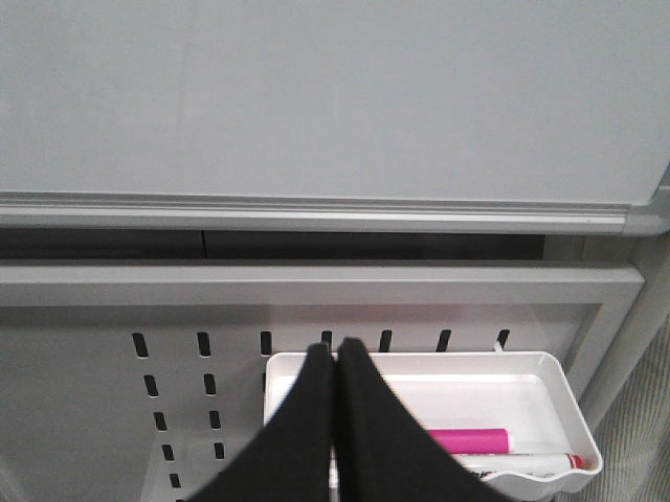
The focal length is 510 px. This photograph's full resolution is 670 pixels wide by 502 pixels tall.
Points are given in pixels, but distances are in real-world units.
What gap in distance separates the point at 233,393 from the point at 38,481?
19.7 centimetres

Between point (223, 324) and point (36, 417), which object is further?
point (36, 417)

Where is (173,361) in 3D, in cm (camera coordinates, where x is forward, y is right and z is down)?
(34.4, -11.1, 8.1)

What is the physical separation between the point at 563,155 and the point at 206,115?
0.575 ft

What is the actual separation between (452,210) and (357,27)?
0.109m

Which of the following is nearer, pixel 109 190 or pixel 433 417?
pixel 109 190

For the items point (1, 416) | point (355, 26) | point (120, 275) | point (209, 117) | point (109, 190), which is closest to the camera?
point (355, 26)

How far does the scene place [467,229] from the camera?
27.9 cm

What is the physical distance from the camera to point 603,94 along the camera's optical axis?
9.45 inches

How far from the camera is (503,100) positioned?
0.239 m

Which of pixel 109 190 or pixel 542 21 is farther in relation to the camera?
pixel 109 190

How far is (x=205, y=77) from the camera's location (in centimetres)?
22.3

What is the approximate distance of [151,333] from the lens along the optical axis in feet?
1.071

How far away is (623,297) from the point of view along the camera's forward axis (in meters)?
0.322

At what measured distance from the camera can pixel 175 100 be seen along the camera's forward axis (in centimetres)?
22.8

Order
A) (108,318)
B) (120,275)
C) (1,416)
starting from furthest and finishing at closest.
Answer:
(1,416) > (108,318) > (120,275)

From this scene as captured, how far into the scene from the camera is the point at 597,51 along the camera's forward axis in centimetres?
22.7

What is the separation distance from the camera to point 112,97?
0.740 feet

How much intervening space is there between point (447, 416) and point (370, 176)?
0.174m

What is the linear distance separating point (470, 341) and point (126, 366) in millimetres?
233

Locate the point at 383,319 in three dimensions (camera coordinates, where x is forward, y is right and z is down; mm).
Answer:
(336, 29, 52)

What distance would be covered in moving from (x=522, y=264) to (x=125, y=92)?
9.39 inches

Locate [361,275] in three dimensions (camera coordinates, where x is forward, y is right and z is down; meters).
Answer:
(0.303, 0.013, 0.021)
